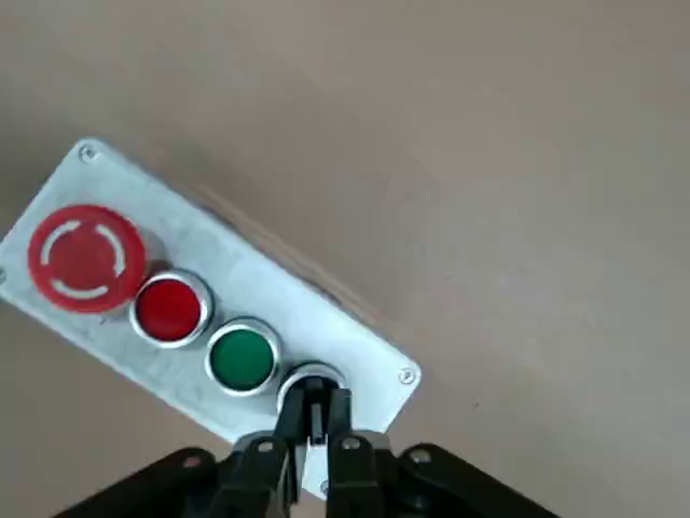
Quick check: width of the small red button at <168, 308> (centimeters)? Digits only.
2.3
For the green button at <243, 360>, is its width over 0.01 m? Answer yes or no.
Yes.
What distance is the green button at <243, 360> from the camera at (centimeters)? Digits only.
15.9
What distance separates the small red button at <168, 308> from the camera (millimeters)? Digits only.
155
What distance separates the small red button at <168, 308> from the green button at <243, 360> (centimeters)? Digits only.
3.4
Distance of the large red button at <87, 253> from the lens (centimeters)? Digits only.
14.4
